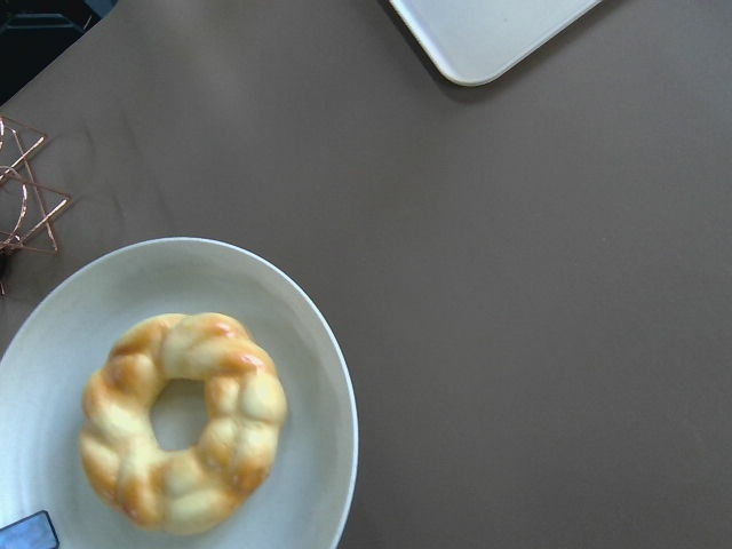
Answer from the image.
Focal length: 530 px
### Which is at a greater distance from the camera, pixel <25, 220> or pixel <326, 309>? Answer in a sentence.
Between pixel <25, 220> and pixel <326, 309>, the more distant from the lens is pixel <25, 220>.

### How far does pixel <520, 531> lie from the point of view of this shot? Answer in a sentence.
Measured from the camera, pixel <520, 531> is 14.5 inches away.

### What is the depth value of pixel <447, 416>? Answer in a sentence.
Looking through the camera, pixel <447, 416> is about 15.5 inches away.

